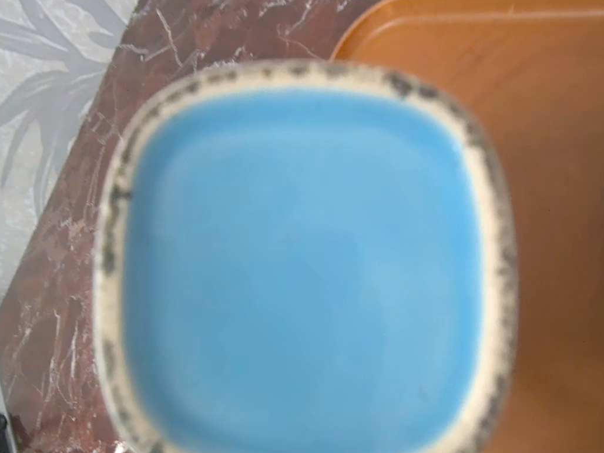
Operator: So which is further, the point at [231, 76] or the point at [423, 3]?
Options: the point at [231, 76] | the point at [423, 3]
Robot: the point at [423, 3]
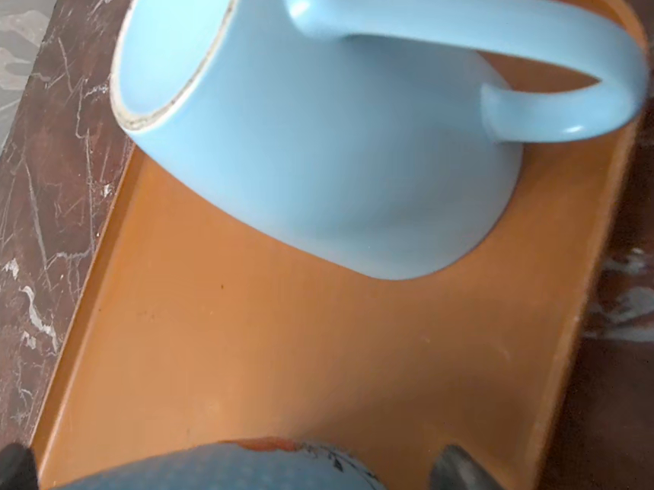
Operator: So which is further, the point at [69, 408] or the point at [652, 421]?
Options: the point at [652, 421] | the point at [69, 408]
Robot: the point at [69, 408]
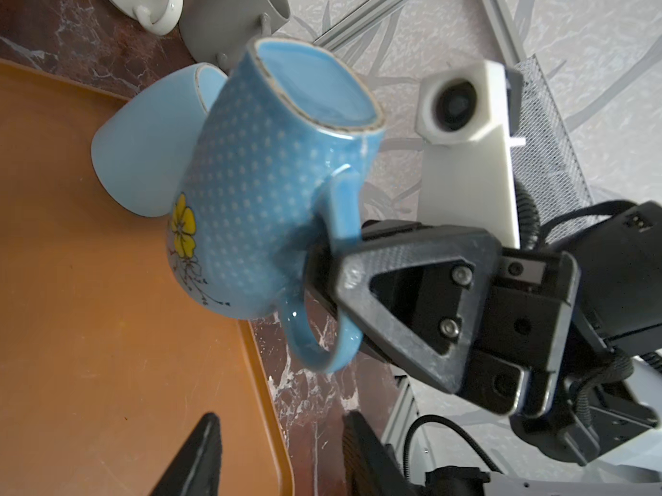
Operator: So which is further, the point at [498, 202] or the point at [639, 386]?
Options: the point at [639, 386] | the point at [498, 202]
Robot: the point at [639, 386]
